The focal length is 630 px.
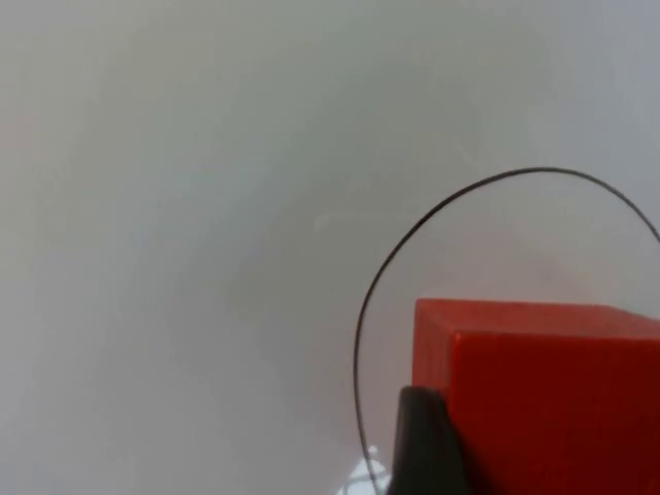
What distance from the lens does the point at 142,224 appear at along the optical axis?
0.512ft

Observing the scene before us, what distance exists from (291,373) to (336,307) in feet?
0.066

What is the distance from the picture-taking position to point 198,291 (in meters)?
0.156

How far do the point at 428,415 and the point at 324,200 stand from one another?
68mm

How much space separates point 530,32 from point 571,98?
0.75 inches

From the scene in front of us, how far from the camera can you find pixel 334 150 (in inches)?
6.11

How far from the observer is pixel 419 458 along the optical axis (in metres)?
0.091

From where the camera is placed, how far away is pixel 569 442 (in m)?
0.103

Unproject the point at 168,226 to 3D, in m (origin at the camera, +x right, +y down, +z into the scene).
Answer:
(-0.040, -0.010, 0.156)

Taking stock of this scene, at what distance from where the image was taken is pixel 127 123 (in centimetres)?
15.6

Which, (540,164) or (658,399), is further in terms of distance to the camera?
(540,164)

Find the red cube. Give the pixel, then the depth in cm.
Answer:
(547, 392), 10.2 cm

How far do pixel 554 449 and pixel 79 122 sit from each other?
129 mm

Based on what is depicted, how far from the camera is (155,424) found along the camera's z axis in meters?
0.157

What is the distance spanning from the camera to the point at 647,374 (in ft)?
0.338

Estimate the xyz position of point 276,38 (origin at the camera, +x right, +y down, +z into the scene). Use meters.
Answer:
(-0.013, -0.056, 0.155)

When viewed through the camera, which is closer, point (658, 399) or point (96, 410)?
point (658, 399)

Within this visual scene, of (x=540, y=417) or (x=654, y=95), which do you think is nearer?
(x=540, y=417)
